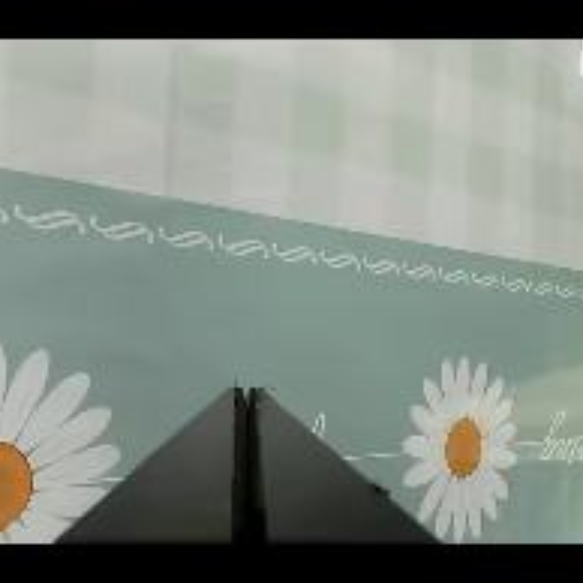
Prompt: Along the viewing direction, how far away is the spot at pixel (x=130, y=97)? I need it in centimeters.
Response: That's 33.1 cm.

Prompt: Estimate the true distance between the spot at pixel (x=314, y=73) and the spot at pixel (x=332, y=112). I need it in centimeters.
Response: It's about 2.4 cm.

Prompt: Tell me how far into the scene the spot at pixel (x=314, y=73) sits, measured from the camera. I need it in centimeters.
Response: 40.4 cm, roughly.

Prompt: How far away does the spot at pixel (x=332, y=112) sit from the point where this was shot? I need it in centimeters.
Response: 41.2 cm, roughly.

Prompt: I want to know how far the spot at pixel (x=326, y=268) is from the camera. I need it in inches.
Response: Estimated at 16.1 in.

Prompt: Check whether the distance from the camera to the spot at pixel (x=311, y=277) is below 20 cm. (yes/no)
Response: no

